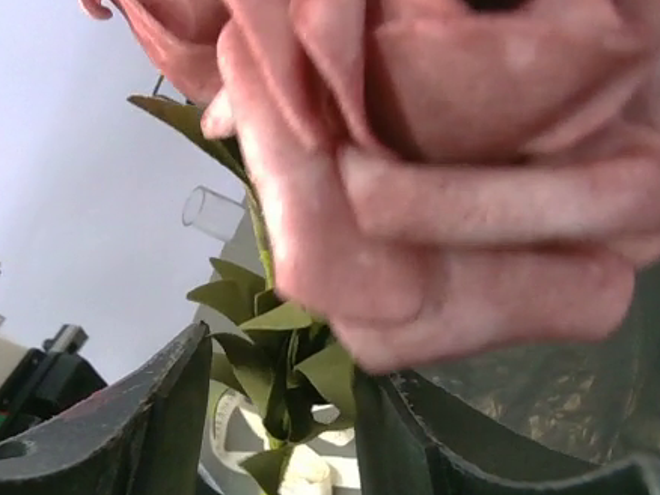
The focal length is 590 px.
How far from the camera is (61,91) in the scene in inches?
29.96

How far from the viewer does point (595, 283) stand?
0.10 meters

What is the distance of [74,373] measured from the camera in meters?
0.23

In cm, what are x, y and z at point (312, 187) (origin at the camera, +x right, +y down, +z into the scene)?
(-0.3, -0.9, 9.0)

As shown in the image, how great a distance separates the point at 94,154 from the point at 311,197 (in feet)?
2.60

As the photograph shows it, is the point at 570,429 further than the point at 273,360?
Yes

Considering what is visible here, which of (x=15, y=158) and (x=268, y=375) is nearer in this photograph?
(x=268, y=375)

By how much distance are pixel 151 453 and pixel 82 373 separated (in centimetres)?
17.6

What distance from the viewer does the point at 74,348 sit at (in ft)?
0.82

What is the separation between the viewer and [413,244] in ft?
0.31

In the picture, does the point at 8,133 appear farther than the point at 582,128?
Yes

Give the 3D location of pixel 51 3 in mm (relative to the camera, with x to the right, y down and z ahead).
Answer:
(-357, -314, 735)

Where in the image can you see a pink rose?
(475, 115)

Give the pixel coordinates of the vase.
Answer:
(214,209)

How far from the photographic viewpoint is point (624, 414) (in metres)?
0.38

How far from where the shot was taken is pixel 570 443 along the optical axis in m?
0.40

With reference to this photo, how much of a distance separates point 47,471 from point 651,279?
410 mm

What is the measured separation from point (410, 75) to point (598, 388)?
0.37 meters

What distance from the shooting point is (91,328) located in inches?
33.30
